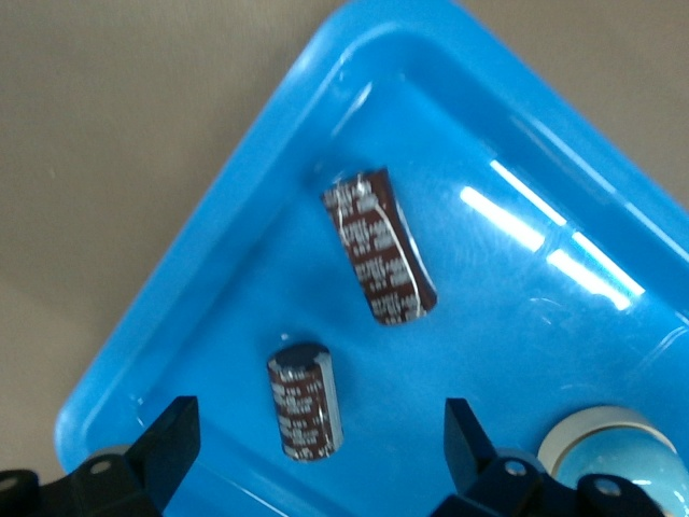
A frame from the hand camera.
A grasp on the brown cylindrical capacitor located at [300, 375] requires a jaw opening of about 0.026 metres.
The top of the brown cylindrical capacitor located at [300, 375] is 0.031 metres above the work surface.
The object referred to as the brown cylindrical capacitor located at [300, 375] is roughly 0.051 metres long.
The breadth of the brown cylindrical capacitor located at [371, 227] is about 0.025 metres.
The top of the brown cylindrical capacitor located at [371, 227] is 0.031 metres above the work surface.
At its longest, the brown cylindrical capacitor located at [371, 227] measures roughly 0.061 metres.
